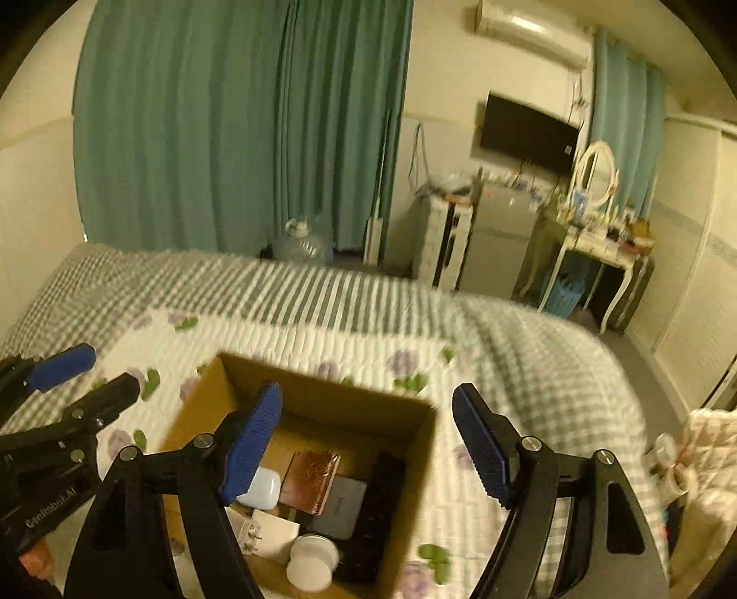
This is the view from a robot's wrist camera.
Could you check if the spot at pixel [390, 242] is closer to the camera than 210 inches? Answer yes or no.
Yes.
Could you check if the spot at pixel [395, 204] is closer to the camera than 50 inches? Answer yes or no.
No.
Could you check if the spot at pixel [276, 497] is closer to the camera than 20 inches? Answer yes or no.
Yes.
